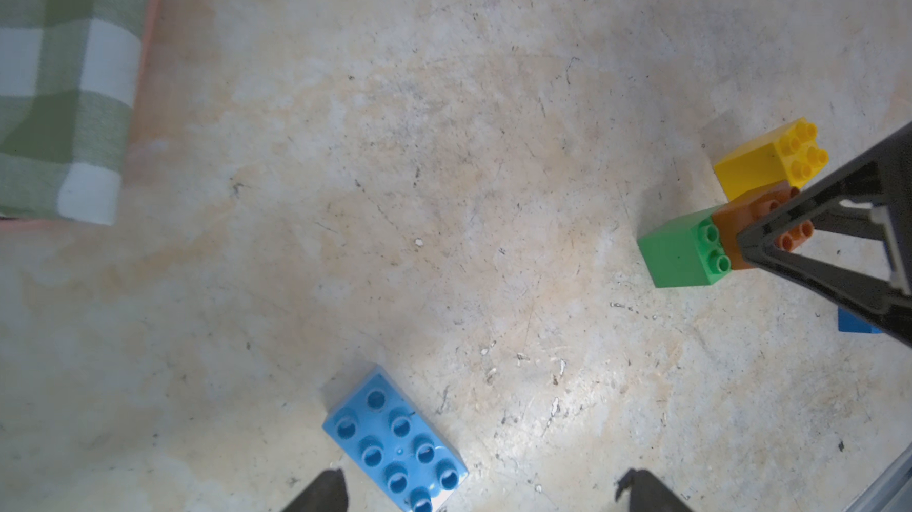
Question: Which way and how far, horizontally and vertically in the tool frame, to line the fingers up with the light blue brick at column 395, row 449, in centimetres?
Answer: 3.5cm left; 4.3cm down.

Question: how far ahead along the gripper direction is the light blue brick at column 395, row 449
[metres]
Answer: 0.043m.

